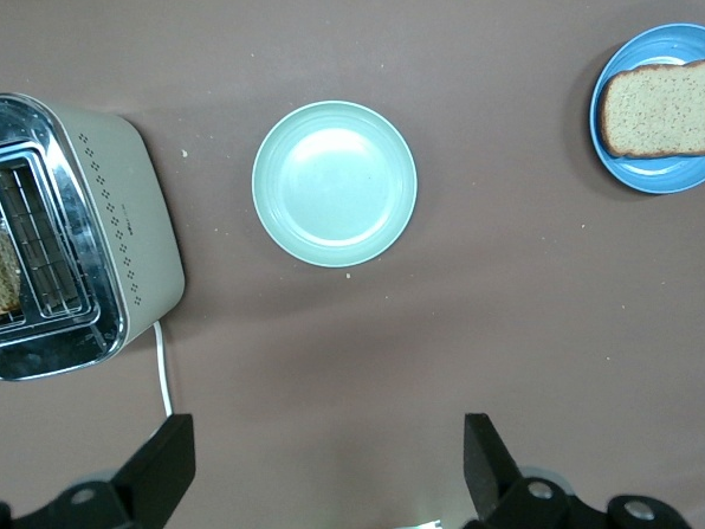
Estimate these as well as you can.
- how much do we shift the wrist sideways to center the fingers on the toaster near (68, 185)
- 0.240 m to the left
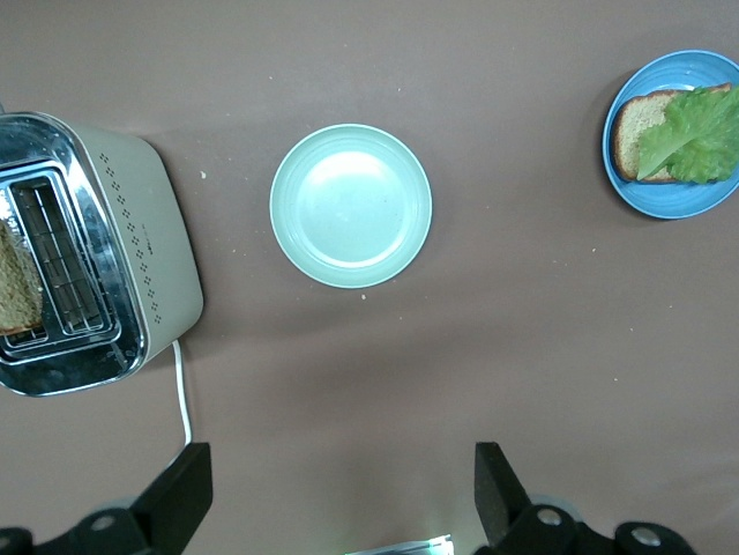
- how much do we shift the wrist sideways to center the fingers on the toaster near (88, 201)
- 0.237 m to the left
